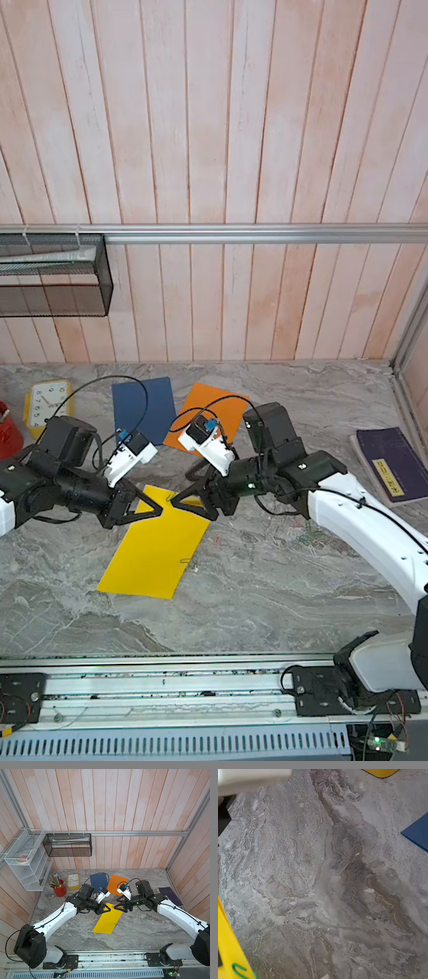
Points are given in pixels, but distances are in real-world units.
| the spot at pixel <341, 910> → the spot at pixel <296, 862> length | 11.2 centimeters. |
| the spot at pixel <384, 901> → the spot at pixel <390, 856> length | 7.2 centimeters. |
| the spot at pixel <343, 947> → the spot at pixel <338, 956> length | 1.3 centimeters. |
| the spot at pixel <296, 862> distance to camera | 37.5 centimeters. |
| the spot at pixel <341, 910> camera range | 32.3 centimeters. |
